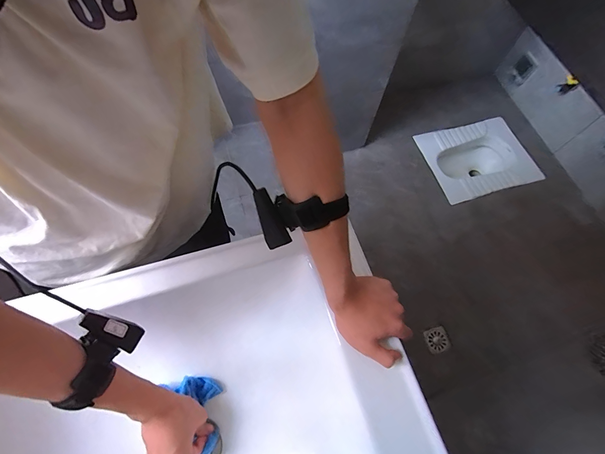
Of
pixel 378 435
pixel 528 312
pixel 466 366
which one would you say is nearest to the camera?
pixel 378 435

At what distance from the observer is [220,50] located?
0.896 feet

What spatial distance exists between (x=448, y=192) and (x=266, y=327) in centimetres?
115.4

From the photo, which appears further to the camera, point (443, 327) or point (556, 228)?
point (556, 228)

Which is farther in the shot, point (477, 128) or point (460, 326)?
point (477, 128)

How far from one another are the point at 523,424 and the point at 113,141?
3.286 feet

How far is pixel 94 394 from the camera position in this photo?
325mm

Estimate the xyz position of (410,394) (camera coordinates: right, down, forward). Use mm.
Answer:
(133, 208, 393)

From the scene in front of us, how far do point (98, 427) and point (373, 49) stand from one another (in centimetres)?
112.0

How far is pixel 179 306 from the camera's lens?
0.517m

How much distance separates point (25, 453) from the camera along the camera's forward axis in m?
0.380

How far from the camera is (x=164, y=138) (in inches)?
13.62

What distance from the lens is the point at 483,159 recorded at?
4.867 ft

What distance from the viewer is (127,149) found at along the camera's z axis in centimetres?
33.4

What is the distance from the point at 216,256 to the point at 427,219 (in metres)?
1.130

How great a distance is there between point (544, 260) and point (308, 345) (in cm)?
131.7

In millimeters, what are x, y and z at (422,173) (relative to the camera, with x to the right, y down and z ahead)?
(530, -238, 1402)

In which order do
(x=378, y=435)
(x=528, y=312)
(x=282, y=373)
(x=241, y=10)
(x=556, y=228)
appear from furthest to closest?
(x=556, y=228)
(x=528, y=312)
(x=282, y=373)
(x=378, y=435)
(x=241, y=10)

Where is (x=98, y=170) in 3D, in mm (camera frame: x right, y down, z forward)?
(-214, -59, 333)

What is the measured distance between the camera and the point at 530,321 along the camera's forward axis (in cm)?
114.3

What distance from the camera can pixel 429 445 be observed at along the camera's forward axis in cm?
37.0

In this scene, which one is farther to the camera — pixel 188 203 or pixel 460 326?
pixel 460 326

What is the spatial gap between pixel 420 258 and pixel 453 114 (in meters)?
0.693
